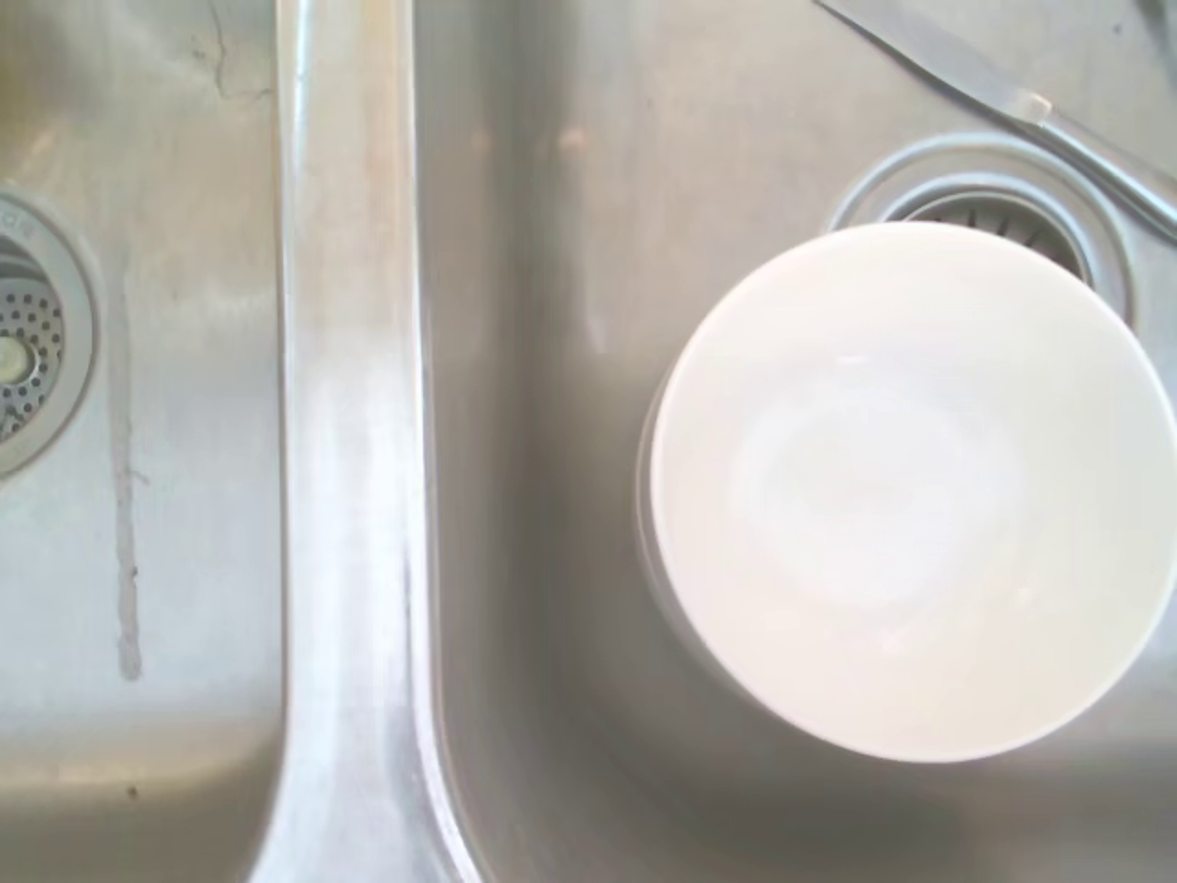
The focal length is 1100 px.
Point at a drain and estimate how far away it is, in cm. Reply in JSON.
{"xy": [46, 321], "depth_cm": 43.0}
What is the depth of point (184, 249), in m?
0.430
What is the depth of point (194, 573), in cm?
42.6
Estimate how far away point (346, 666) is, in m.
0.226
